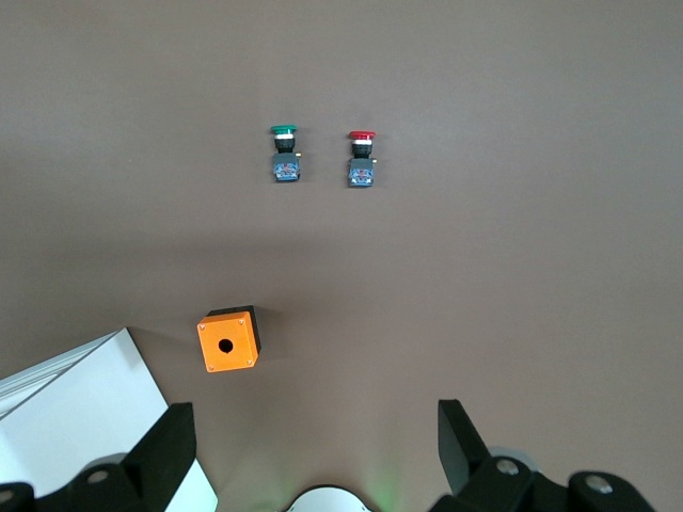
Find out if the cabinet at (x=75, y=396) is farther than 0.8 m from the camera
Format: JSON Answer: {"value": false}
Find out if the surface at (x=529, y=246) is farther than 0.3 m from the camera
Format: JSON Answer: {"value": true}
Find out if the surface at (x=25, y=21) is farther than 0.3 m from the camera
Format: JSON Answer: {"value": true}
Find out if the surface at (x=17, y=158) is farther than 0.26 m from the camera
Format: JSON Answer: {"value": true}
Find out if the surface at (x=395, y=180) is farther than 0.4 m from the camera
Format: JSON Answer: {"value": true}
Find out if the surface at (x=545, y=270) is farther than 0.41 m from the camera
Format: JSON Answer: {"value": true}
